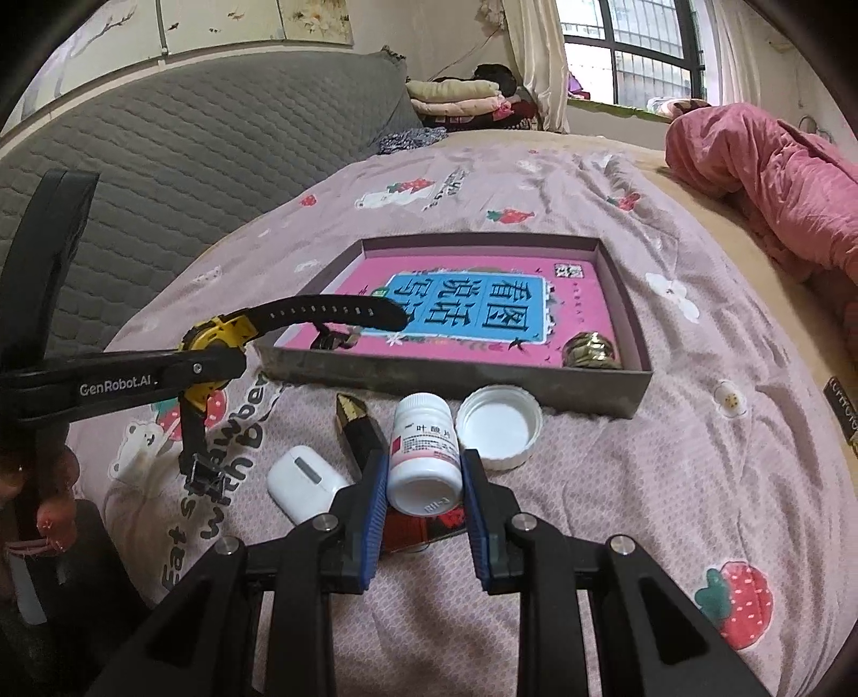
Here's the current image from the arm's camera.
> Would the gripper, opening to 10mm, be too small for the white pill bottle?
Yes.
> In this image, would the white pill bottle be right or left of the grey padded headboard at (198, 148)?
right
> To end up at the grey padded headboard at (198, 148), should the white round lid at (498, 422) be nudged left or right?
left
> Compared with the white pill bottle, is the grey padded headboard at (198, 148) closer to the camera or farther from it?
farther
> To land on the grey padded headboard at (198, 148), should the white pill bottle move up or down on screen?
up
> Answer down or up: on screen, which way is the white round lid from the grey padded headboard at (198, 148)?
down
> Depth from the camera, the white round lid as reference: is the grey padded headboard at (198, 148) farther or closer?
farther
